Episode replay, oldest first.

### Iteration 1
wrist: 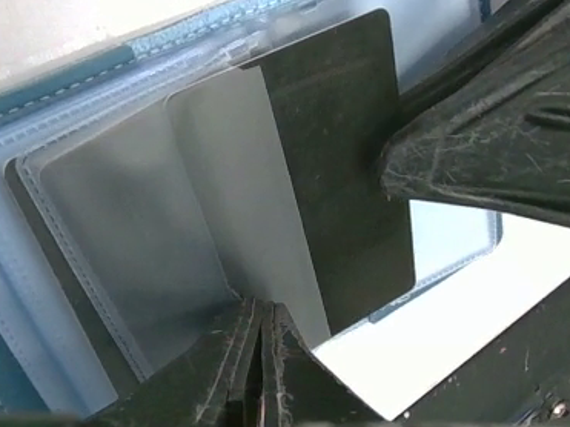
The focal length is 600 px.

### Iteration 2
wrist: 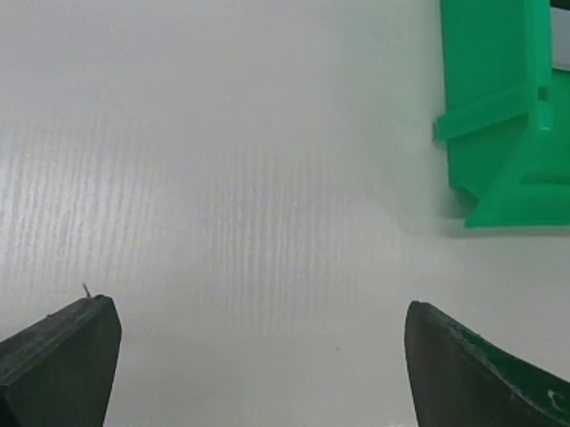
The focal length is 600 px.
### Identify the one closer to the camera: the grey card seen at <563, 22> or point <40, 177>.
Closer: point <40, 177>

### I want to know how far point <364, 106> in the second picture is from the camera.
12.8 in.

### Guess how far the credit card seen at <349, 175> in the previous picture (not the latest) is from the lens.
I'd estimate 6.3 in.

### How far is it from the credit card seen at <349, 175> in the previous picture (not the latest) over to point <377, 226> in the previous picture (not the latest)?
Around 0.8 in.

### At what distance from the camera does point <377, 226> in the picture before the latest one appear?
6.8 in or so.

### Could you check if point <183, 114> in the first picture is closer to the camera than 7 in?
Yes.

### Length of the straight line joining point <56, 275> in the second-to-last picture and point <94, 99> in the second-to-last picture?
Roughly 1.5 in.

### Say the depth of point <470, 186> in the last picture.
I'd say 12.3 in.

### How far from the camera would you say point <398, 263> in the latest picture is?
12.6 in.

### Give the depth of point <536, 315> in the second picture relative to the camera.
13.9 in from the camera.

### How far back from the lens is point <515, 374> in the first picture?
10.7 in from the camera.

